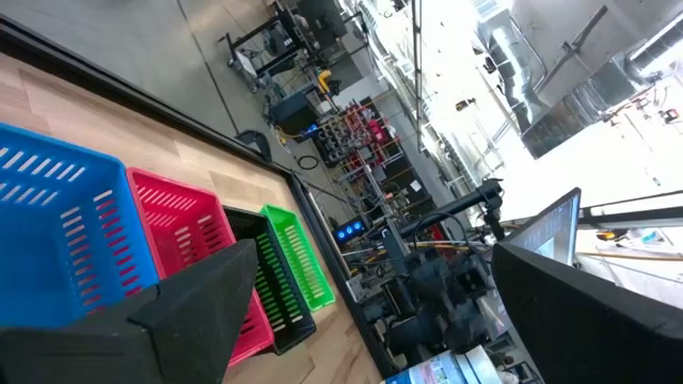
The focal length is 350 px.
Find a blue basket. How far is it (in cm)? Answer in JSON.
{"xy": [77, 265], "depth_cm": 23.3}
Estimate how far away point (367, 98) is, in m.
3.48
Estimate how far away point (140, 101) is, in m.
0.38
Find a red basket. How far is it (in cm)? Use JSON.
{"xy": [186, 225], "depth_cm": 33.8}
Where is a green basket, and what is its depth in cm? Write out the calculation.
Location: (310, 276)
Edges: (275, 207), (325, 305)
Apparent size = √((325 - 275)² + (305 - 207)²) = 110 px
Physical size ≈ 15.7 cm
Depth = focal length · physical size / apparent size = 350 · 15.7 / 110 = 50.0 cm
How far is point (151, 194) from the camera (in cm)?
28.1
